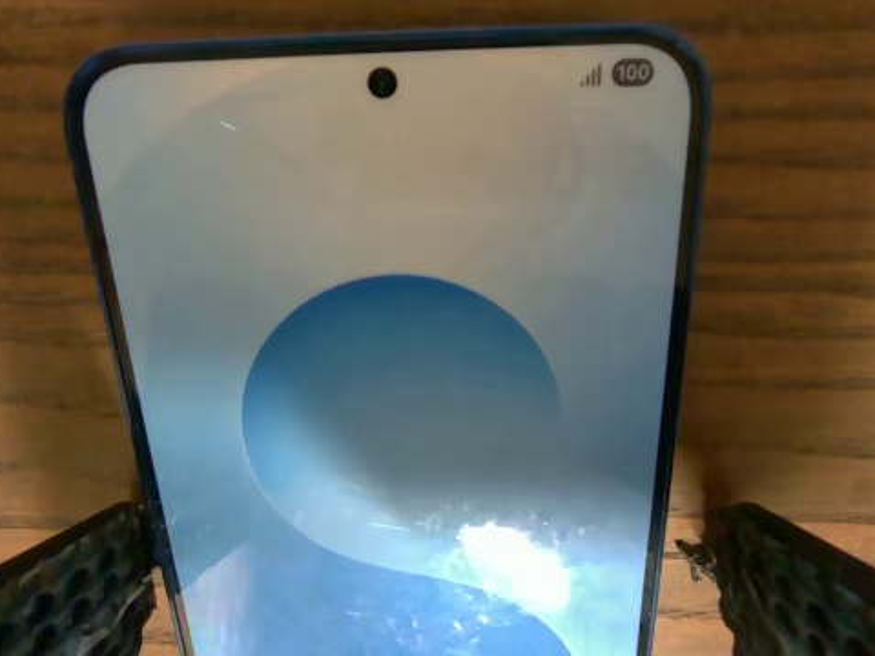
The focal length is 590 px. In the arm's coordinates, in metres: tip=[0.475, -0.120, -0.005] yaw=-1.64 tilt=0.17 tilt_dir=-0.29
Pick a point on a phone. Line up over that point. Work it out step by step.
Phone: pixel (391, 206)
Spot straight below the gripper: (423, 538)
Offset right in the image: about -0.004 m
Offset up in the image: about 0.053 m
Image right, in the arm's axes = (cos(yaw), sin(yaw)) = (cos(-1.64), sin(-1.64)) = (-0.069, -0.998)
Image up, in the arm's axes = (-sin(yaw), cos(yaw)) = (0.998, -0.069)
Move = offset right * image right + offset up * image up = -0.004 * (-0.069, -0.998) + 0.053 * (0.998, -0.069) = (0.053, 0.000) m
Target = tip + move = (0.475, -0.120) + (0.053, 0.000) = (0.528, -0.120) m
Length of the move = sqrt(0.053^2 + 0.000^2) = 0.053 m
Already lined up (within 0.02 m)? 0.053 >= 0.02, so no
